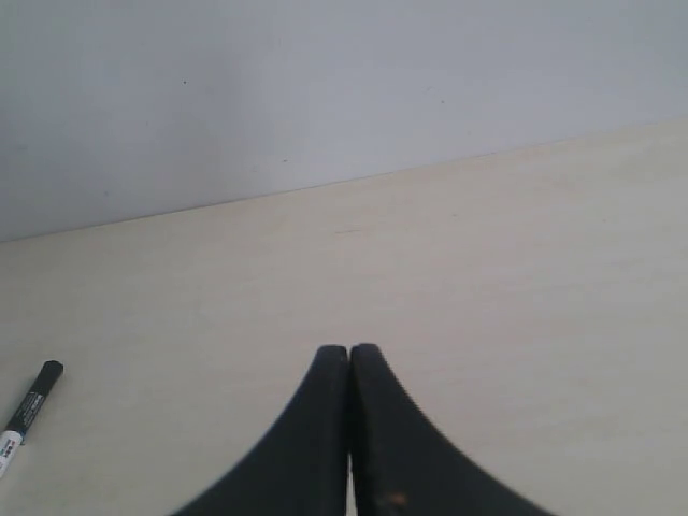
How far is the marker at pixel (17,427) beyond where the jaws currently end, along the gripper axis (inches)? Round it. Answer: Around 9 in forward.
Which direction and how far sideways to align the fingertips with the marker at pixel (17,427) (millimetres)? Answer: Maybe 234 mm to the left.
